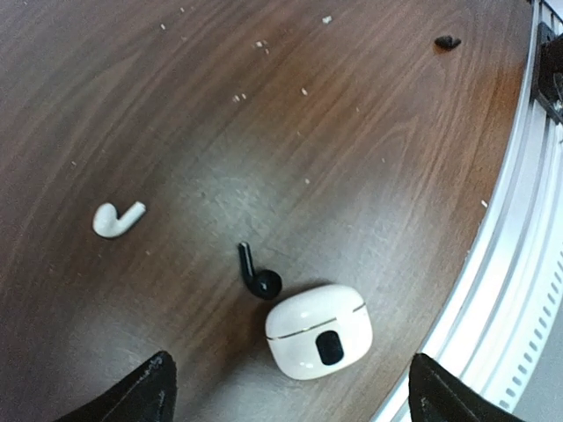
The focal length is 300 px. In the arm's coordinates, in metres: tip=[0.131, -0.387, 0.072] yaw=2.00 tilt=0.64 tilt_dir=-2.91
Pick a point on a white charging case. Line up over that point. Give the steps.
White charging case: at (319, 331)
Where the gripper would land: (278, 346)
Gap right in the image ≈ 0.019 m
Gap up in the image ≈ 0.008 m
Image right, in the arm's axes = (cos(yaw), sin(yaw)) = (cos(2.00), sin(2.00)) = (-0.416, 0.909)
Image up, in the arm's axes = (-sin(yaw), cos(yaw)) = (-0.909, -0.416)
Move = gap right × image right + gap up × image up = 0.019 × (-0.416, 0.909) + 0.008 × (-0.909, -0.416) = (-0.015, 0.014) m
Target = tip + move = (0.131, -0.387) + (-0.015, 0.014) = (0.116, -0.373) m
Length of the move = √((-0.015)² + 0.014²) = 0.021 m
Lined up before the move (within 0.02 m)? 0.021 ≥ 0.02, so no
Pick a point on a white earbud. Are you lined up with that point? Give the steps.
White earbud: at (108, 226)
Where the gripper would land: (278, 346)
Gap right in the image ≈ -0.093 m
Gap up in the image ≈ 0.057 m
Image right, in the arm's axes = (cos(yaw), sin(yaw)) = (cos(2.00), sin(2.00)) = (-0.416, 0.909)
Image up, in the arm's axes = (-sin(yaw), cos(yaw)) = (-0.909, -0.416)
Move = gap right × image right + gap up × image up = -0.093 × (-0.416, 0.909) + 0.057 × (-0.909, -0.416) = (-0.013, -0.108) m
Target = tip + move = (0.131, -0.387) + (-0.013, -0.108) = (0.118, -0.495) m
Length of the move = √((-0.013)² + (-0.108)²) = 0.109 m
Lined up (within 0.02 m)? 0.109 ≥ 0.02, so no
